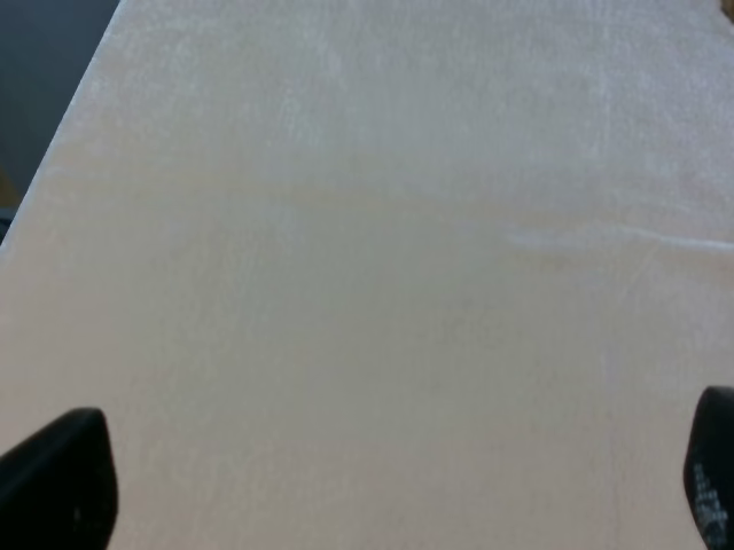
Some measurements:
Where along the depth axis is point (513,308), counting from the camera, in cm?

37.9

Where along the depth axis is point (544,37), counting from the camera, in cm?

52.2

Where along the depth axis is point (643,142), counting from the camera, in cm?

45.3

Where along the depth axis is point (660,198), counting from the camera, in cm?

42.4

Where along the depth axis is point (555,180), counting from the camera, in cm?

43.5

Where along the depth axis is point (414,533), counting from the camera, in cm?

30.9

